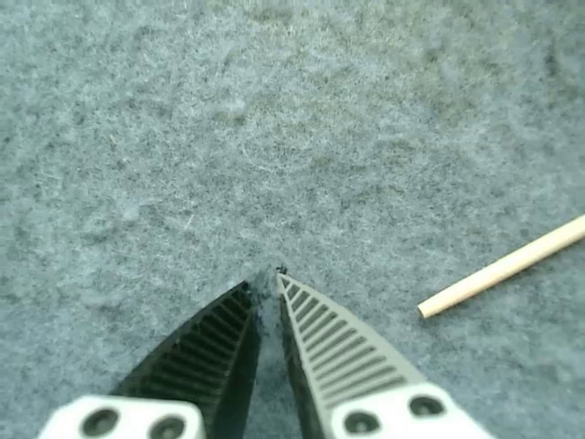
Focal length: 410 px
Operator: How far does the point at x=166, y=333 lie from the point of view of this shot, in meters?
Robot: Maybe 0.133 m.
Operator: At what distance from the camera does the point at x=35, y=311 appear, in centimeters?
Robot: 13.7 cm or so.
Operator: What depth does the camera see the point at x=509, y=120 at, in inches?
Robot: 5.1 in or so.
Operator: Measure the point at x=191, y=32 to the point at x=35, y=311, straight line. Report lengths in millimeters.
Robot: About 107 mm, straight-line.
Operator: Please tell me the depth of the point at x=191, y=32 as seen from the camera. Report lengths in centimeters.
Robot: 14.0 cm.
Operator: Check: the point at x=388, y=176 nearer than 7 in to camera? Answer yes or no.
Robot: yes
